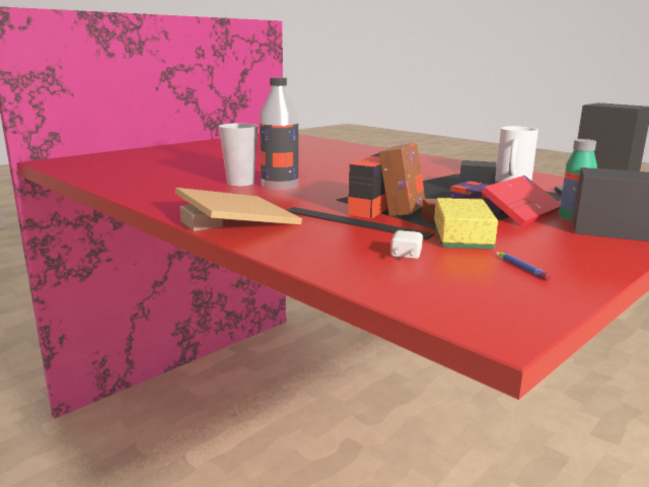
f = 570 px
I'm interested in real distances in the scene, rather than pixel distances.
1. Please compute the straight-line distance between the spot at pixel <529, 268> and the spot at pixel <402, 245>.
roughly 149 mm
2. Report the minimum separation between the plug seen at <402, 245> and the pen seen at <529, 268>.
roughly 92 mm
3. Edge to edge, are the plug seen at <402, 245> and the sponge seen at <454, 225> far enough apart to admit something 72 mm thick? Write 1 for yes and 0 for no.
0
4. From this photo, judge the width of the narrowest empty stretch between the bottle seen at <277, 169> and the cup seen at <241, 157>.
roughly 6 mm
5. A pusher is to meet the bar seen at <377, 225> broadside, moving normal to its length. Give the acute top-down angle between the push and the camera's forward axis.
roughly 33°
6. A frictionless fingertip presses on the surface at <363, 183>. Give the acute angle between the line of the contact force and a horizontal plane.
roughly 0°
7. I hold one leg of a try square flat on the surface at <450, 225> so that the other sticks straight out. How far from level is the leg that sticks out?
roughly 0°
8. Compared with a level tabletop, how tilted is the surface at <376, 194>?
roughly 90°
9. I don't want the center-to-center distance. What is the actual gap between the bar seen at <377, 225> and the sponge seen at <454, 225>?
roughly 5 mm
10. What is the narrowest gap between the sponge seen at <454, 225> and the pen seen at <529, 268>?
roughly 22 mm
